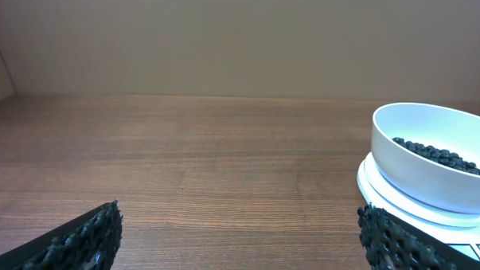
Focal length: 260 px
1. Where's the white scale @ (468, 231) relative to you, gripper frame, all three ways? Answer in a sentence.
Move the gripper 23.3 cm right, 14.5 cm down and 12.4 cm forward.
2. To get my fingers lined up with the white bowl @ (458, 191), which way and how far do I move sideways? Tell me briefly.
Best guess: 19.8 cm right.
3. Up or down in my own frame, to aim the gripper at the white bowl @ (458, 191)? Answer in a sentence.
To aim directly at the white bowl @ (458, 191), the end effector must shift, in its own frame, down.
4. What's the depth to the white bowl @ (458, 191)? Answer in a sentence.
Its depth is about 24.0 cm.
